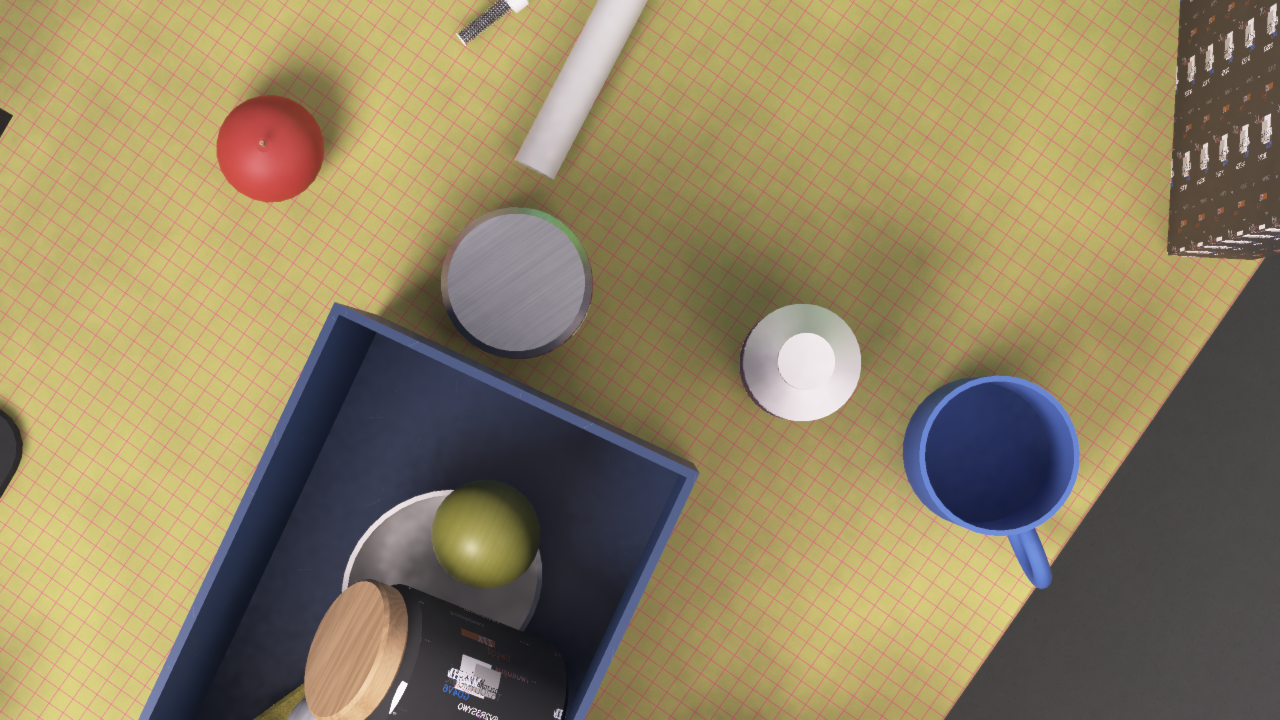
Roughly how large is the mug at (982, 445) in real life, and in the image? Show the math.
Physical size: about 9.6 cm
Edge pixels: (922, 402), (1063, 504)
Size in the image = sqrt((1063 - 922)^2 + (504 - 402)^2) = 174 px
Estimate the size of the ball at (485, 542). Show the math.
Physical size: about 5.7 cm
Edge pixels: (485, 480), (485, 588)
Size in the image = 588 - 480 = 108 px
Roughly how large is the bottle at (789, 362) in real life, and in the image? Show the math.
Physical size: about 6.5 cm
Edge pixels: (739, 362), (860, 362)
Size in the image = 860 - 739 = 121 px
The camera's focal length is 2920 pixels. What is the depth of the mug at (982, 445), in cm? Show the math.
Depth = focal length * physical size / size in the image = 2920 * 9.6 / 174 = 161.1 cm
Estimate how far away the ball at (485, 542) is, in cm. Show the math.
Depth = focal length * physical size / size in the image = 2920 * 5.7 / 108 = 154.1 cm
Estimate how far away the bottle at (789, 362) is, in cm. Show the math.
Depth = focal length * physical size / size in the image = 2920 * 6.5 / 121 = 156.9 cm
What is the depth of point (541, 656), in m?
1.56
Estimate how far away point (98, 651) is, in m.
1.67
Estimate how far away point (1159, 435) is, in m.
2.39
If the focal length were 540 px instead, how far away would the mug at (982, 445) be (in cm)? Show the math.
Depth = focal length * physical size / size in the image = 540 * 9.6 / 174 = 29.8 cm
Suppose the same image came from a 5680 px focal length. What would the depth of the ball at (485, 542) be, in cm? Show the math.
Depth = focal length * physical size / size in the image = 5680 * 5.7 / 108 = 299.8 cm
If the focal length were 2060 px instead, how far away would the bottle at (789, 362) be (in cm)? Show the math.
Depth = focal length * physical size / size in the image = 2060 * 6.5 / 121 = 110.7 cm
